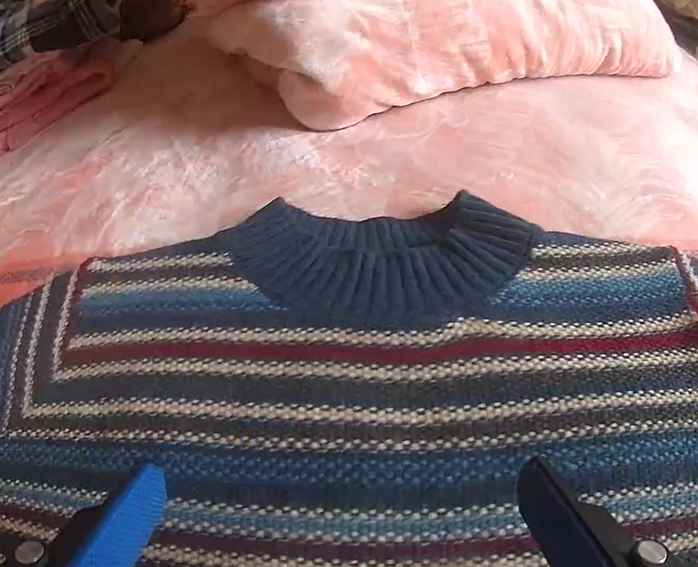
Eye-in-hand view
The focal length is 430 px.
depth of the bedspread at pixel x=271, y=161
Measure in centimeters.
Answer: approx. 34.9 centimeters
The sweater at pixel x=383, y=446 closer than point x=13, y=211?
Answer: yes
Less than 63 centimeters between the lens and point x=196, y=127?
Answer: yes
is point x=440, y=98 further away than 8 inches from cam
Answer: yes
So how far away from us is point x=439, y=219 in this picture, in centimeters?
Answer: approx. 28.3 centimeters
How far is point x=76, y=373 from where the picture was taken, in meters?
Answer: approx. 0.218 meters
